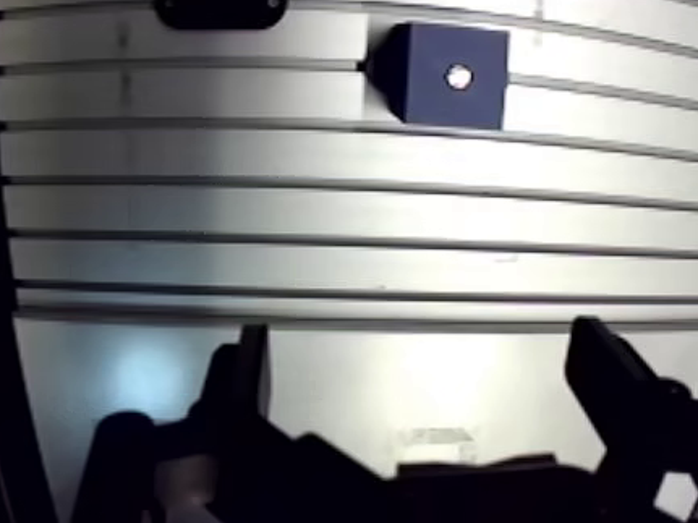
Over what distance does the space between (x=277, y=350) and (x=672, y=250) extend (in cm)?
40.4

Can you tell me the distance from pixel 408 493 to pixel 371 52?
44.3 centimetres

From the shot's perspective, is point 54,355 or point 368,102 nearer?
point 368,102

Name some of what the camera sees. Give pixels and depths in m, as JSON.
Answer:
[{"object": "slotted table", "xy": [358, 212], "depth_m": 0.531}, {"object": "dark blue block", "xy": [426, 96], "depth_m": 0.430}]

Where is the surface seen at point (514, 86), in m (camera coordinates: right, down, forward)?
(0.141, -0.148, 0.501)

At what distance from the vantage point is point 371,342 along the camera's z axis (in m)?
0.562

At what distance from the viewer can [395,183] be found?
52.8 centimetres

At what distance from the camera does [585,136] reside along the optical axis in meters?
0.520

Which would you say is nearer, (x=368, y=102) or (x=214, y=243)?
(x=368, y=102)

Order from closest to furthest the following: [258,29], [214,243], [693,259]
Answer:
[258,29]
[214,243]
[693,259]

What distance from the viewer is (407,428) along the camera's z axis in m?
0.600

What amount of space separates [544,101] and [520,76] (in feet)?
0.098

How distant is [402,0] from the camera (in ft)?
1.543

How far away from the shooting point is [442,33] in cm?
41.5

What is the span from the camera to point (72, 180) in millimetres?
503

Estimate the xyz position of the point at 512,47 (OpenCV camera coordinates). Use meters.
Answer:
(0.139, -0.179, 0.489)

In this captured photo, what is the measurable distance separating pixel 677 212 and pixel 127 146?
20.36 inches

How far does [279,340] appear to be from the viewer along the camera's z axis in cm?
55.4
